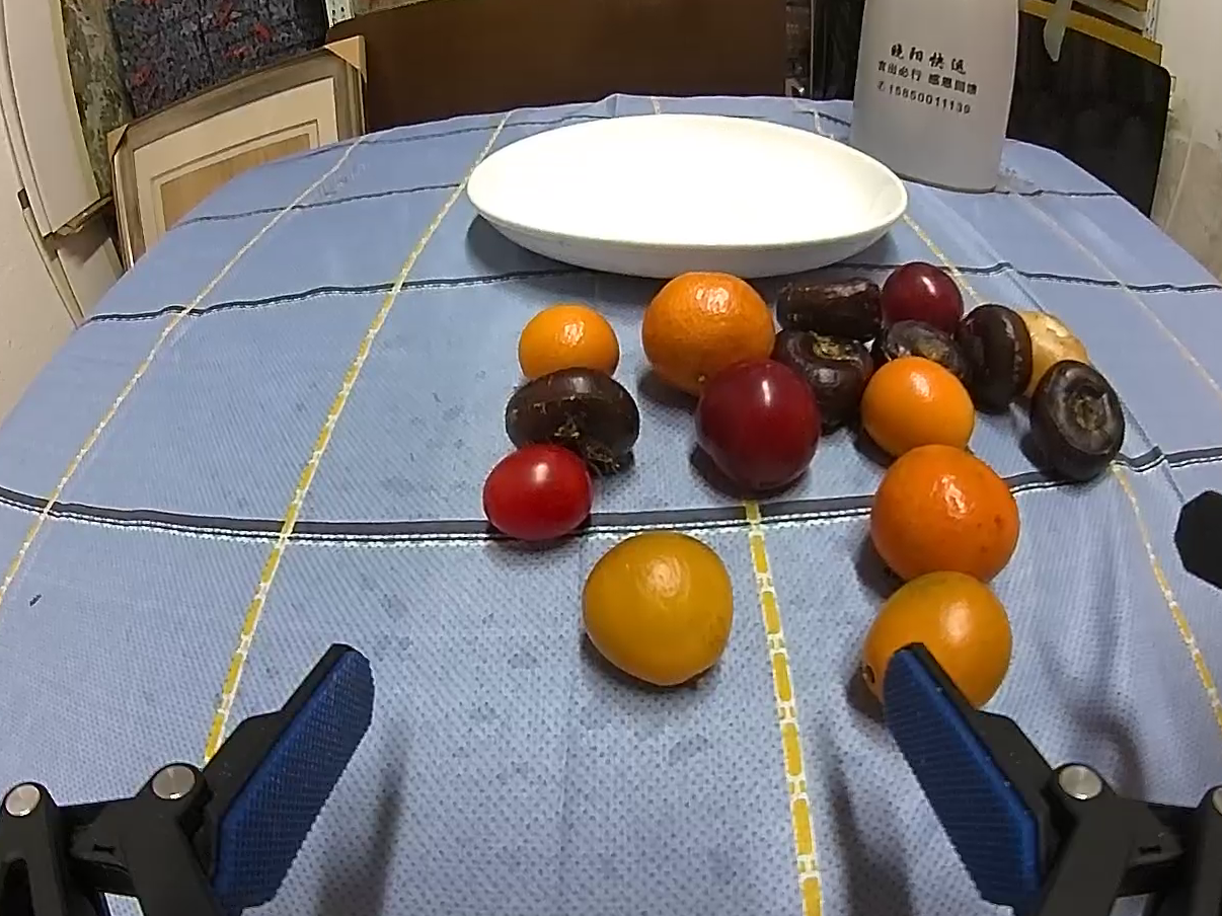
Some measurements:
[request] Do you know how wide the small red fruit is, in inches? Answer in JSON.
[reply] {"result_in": 1.3}
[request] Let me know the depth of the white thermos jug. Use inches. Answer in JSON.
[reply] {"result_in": 13.3}
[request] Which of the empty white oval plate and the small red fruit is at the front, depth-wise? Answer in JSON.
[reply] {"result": "small red fruit"}
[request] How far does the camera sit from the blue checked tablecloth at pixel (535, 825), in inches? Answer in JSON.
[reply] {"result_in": 5.1}
